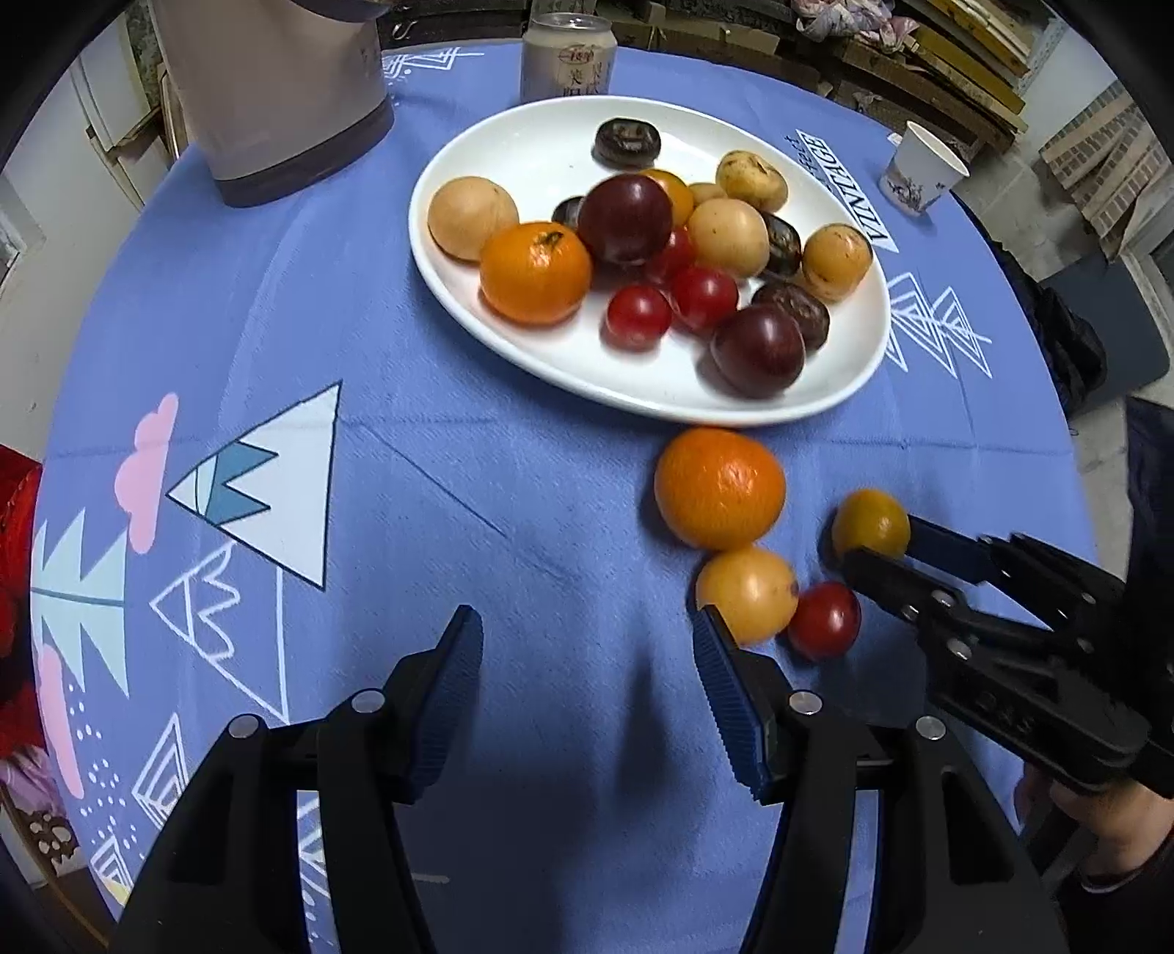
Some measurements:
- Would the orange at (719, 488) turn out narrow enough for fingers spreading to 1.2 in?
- no
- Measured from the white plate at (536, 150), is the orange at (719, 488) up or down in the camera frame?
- down
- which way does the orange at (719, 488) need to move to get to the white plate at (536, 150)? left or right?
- left
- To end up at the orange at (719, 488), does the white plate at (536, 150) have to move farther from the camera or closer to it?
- closer
